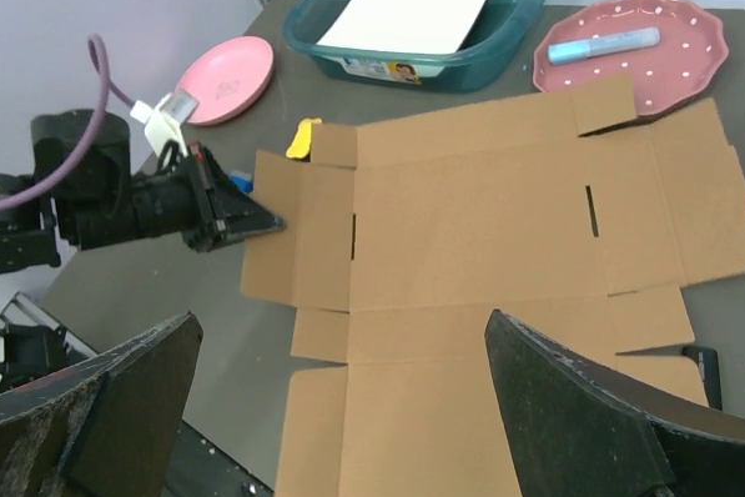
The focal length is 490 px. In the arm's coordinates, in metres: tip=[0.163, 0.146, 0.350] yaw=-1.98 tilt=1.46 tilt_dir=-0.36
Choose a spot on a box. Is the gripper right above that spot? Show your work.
Box: at (433, 220)
Spot straight below the gripper: (489, 481)
Gap right in the image ≈ -0.023 m
Gap up in the image ≈ 0.277 m
Image right, in the arm's axes = (cos(yaw), sin(yaw)) = (cos(-1.98), sin(-1.98)) = (-0.398, -0.917)
Image up, in the arm's axes = (-sin(yaw), cos(yaw)) = (0.917, -0.398)
Move = gap right × image right + gap up × image up = -0.023 × (-0.398, -0.917) + 0.277 × (0.917, -0.398) = (0.263, -0.089) m
Target = tip + move = (0.163, 0.146) + (0.263, -0.089) = (0.426, 0.057) m
Distance to move = √(0.263² + (-0.089)²) = 0.278 m
Lined up (within 0.02 m)? 0.278 ≥ 0.02, so no
